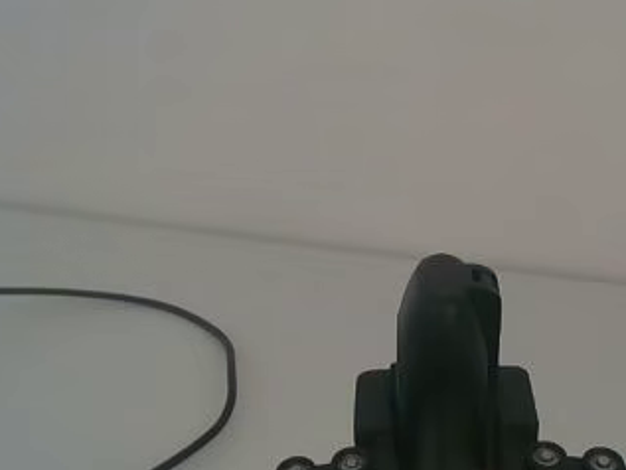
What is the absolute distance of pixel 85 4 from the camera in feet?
1.851

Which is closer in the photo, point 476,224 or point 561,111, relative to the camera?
point 561,111

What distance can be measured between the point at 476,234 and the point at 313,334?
16.4cm

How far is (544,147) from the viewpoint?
19.69 inches

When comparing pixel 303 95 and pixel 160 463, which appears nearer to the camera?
pixel 160 463

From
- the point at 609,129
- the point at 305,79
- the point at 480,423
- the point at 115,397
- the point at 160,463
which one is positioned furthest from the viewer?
the point at 305,79

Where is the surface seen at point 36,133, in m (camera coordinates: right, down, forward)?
(-0.212, -0.079, 0.633)

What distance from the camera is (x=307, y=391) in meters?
0.393

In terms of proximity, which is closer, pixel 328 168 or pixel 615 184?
pixel 615 184

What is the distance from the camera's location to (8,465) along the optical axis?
1.182 ft

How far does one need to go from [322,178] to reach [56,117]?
214mm

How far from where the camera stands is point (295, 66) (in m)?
0.533

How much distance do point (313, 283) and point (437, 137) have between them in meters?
0.131

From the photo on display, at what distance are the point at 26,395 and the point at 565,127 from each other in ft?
1.153

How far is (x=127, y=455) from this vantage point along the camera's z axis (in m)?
0.361

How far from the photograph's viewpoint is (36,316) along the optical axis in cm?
47.6

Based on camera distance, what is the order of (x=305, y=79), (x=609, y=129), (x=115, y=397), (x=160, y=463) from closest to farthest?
(x=160, y=463) < (x=115, y=397) < (x=609, y=129) < (x=305, y=79)

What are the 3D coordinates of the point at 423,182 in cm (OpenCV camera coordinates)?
(7.8, -3.7, 54.1)

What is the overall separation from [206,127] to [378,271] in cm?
17.4

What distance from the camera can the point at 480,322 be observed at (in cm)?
15.4

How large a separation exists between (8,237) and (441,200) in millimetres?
307

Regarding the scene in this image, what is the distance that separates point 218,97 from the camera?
56.5 cm

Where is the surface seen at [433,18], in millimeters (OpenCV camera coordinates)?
(76, -136, 486)
